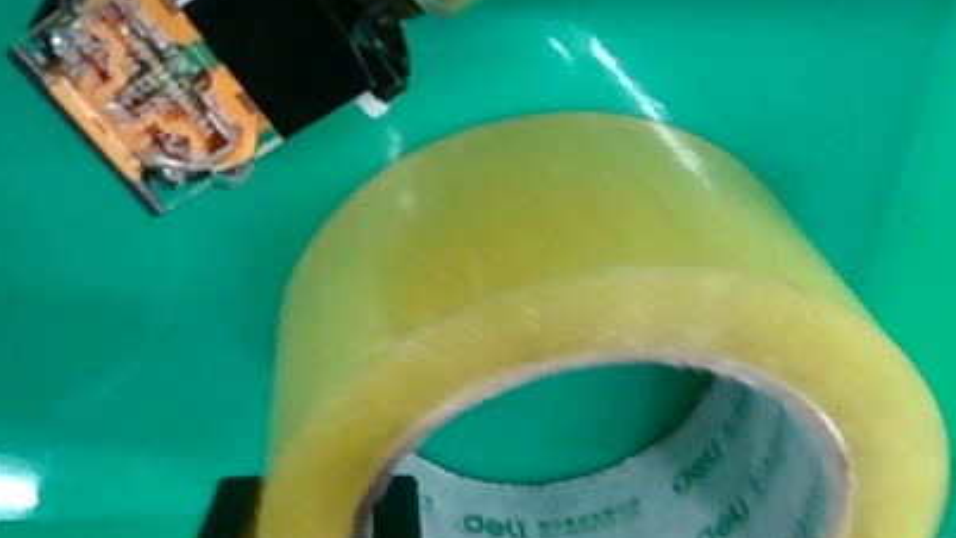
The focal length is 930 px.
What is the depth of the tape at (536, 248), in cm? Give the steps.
Actual size: about 9.8 cm
Opposite edges: (273, 404), (932, 400)
Apparent size = sqrt((932 - 273)^2 + (404 - 400)^2) = 659 px
Distance from the camera = focal length * actual size / apparent size = 930 * 9.8 / 659 = 13.8 cm
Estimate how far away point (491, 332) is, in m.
0.12
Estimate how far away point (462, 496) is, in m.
0.20
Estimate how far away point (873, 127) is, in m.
0.17
